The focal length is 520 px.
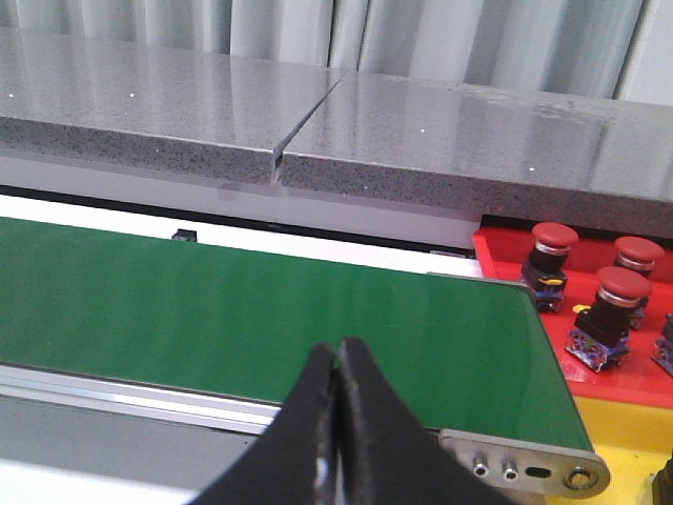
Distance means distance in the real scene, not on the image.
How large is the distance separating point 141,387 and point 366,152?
36.7 centimetres

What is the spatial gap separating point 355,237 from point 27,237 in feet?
1.046

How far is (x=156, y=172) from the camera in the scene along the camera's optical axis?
56.9 cm

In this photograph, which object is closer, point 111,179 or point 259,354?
point 259,354

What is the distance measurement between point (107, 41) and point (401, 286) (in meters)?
1.039

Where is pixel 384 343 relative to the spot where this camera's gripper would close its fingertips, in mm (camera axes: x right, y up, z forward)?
(27, -29, 191)

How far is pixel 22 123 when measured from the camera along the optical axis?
21.98 inches

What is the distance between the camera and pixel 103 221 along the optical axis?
1.867 feet

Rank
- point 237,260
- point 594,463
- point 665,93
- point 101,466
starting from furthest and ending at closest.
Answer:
point 665,93 > point 237,260 > point 101,466 > point 594,463

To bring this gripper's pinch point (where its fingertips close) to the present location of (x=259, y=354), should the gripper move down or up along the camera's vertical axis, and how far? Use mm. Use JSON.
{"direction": "down", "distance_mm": 31}

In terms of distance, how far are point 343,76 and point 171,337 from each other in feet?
2.689

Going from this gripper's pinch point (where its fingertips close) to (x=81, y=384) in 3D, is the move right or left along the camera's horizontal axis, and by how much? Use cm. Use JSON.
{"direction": "left", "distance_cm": 13.0}

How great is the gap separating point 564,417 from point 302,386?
0.225m

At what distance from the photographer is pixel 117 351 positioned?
0.918 ft

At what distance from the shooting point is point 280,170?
541 millimetres

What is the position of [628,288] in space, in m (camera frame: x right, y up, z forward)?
(0.212, -0.035, 0.375)

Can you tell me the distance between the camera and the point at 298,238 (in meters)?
0.571

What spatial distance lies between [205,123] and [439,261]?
0.308 m

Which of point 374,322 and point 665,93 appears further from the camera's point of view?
point 665,93

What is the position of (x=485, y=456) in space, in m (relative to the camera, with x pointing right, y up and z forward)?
(0.071, -0.101, 0.244)

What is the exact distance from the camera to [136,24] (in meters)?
1.147

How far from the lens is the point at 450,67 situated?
1.116 m

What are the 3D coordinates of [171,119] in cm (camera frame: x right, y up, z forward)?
(-18.8, 14.1, 60.7)

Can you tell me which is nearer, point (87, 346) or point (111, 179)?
point (87, 346)

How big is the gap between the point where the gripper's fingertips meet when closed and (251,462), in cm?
4.9

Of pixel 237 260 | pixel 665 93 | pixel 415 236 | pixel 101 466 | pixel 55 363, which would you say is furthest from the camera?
pixel 665 93

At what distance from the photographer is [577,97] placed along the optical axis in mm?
1037
